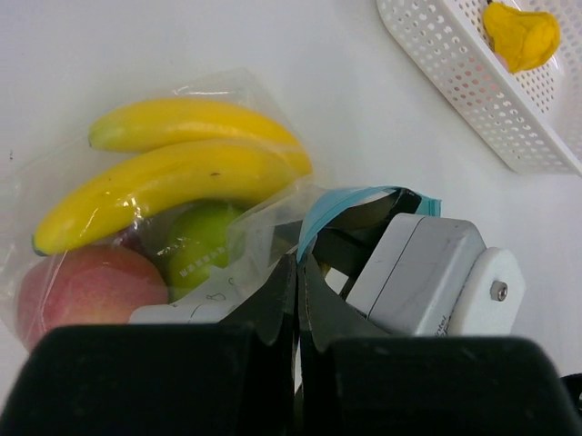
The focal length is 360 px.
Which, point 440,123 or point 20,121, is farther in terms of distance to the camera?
point 440,123

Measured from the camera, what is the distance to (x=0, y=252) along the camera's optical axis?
0.22 metres

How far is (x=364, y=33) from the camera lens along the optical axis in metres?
0.35

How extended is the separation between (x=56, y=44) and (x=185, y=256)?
6.77 inches

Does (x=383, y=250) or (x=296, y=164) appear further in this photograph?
(x=296, y=164)

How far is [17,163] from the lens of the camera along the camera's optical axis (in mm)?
227

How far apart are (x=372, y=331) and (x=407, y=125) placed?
0.33 m

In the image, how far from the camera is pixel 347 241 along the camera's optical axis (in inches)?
7.54

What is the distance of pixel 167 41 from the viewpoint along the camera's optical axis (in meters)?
0.27

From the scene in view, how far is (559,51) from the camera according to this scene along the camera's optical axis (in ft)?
1.55

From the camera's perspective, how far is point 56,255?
0.634 feet

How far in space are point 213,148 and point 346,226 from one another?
3.67 inches

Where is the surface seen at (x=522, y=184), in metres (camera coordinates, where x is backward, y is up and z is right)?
(-0.439, 0.042, 0.283)

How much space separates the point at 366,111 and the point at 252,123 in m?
0.15

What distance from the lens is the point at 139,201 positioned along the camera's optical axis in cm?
19.9

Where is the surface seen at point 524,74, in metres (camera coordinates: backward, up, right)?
(-0.451, 0.185, 0.294)

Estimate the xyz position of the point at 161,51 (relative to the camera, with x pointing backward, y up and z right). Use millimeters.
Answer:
(-268, 128, -102)

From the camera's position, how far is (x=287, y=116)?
1.012 ft

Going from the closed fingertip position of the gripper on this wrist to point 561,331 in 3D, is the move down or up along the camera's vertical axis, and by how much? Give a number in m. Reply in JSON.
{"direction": "down", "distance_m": 0.129}

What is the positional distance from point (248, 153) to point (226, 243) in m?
0.06

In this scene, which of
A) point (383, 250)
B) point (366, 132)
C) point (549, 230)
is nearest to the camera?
point (383, 250)

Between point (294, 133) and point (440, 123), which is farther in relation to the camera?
point (440, 123)

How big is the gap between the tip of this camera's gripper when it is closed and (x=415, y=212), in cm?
6.3

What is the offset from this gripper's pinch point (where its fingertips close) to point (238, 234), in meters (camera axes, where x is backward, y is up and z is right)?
(-0.076, 0.009, -0.037)

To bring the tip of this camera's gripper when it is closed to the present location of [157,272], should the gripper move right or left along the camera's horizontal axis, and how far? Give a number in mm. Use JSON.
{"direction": "left", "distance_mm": 85}

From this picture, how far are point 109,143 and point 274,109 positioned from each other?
139mm

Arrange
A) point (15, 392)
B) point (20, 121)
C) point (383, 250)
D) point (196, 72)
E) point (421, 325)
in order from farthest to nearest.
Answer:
point (196, 72) → point (20, 121) → point (383, 250) → point (421, 325) → point (15, 392)
